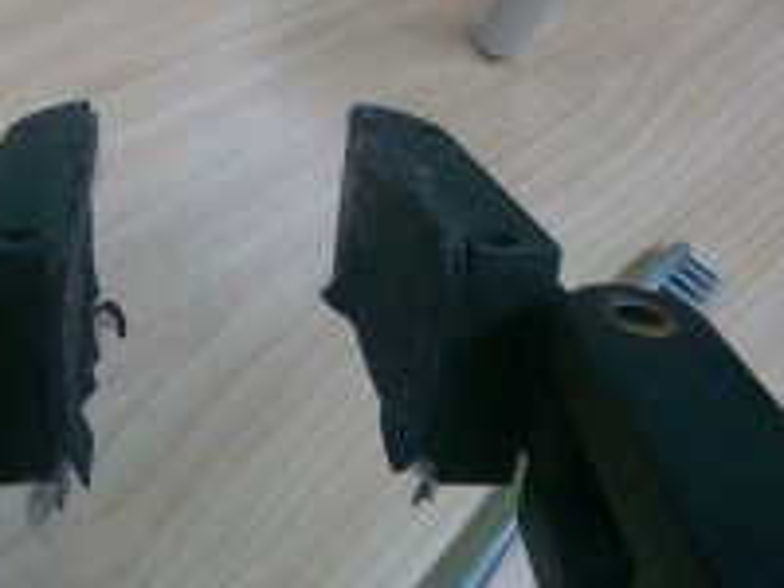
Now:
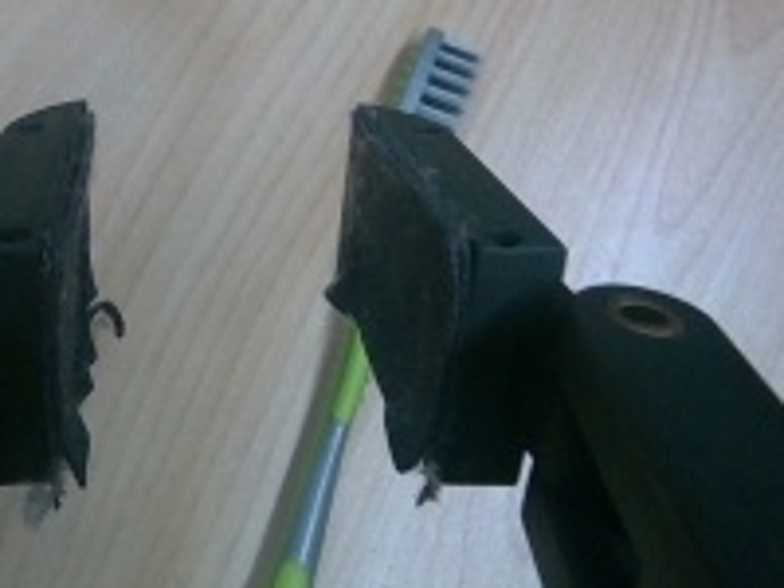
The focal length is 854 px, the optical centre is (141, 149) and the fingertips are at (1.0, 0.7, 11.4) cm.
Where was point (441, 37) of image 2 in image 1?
[688, 250]
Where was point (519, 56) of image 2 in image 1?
[752, 298]
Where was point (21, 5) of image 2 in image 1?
[333, 99]
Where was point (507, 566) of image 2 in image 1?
out of view
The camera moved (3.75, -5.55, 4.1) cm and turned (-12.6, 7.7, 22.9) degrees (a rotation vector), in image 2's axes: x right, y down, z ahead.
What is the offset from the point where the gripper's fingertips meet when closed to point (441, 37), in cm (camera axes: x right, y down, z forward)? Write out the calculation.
Match in image 1: (688, 250)
Lens distortion: small
With the camera's turn undone = (688, 250) rotated by (12.6, -7.7, -22.9) degrees = (512, -123)
Disparity in y = -123 - 37 = -160 px
Pixels from centre = -123 - 149 = -272 px
Depth = (focal length × move down - pixels from centre × move ahead) / disparity = (854 × (-5.55) - (-272) × 4.1) / (-160) = (-4739.7 - (-1115.2)) / (-160) = -3624.5 / (-160) = 22.7 cm
Right of the camera = (x - centre x) × depth / focal length = (441 - 141) × 22.7 / 854 = 8.0 cm
Down from the camera = (y - centre y) × depth / focal length = (37 - 149) × 22.7 / 854 = -3.0 cm
Offset = (right, down, depth) - fingertips = (8.0, -3.0, 22.7) - (1.0, 0.7, 11.4) = (7.0, -3.7, 11.3) cm
Would the fingertips close on that exact spot? no
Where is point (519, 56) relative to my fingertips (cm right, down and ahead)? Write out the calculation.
Match in image 1: (752, 298)
Lens distortion: small
With the camera's turn undone = (752, 298) rotated by (12.6, -7.7, -22.9) degrees = (576, -102)
Disparity in y = -102 - 56 = -158 px
Pixels from centre = -102 - 149 = -251 px
Depth = (focal length × move down - pixels from centre × move ahead) / disparity = (854 × (-5.55) - (-251) × 4.1) / (-158) = (-4739.7 - (-1029.1)) / (-158) = -3710.6 / (-158) = 23.5 cm
Right of the camera = (x - centre x) × depth / focal length = (519 - 141) × 23.5 / 854 = 10.4 cm
Down from the camera = (y - centre y) × depth / focal length = (56 - 149) × 23.5 / 854 = -2.6 cm
Offset = (right, down, depth) - fingertips = (10.4, -2.6, 23.5) - (1.0, 0.7, 11.4) = (9.4, -3.3, 12.1) cm
Would the fingertips close on that exact spot? no
